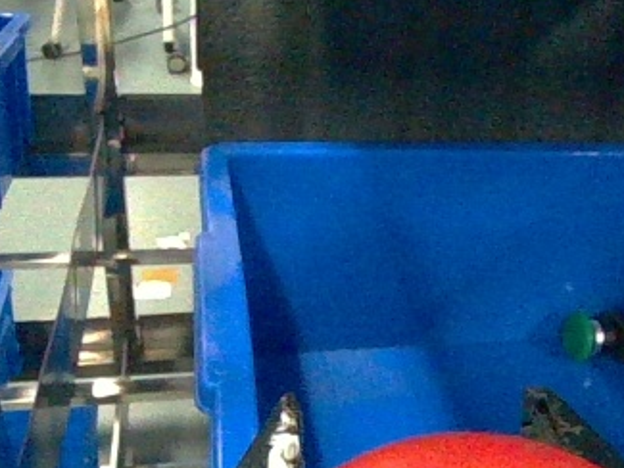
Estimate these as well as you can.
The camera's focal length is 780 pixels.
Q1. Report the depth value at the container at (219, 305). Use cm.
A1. Estimated at 36 centimetres.

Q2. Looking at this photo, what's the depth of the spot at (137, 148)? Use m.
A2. It's roughly 1.04 metres from the lens.

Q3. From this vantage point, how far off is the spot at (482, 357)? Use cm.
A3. Looks like 59 centimetres.

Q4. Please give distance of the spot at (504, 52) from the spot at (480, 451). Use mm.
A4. About 484 millimetres, straight-line.

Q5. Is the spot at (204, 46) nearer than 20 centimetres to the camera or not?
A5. No

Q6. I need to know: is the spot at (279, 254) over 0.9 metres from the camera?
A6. No

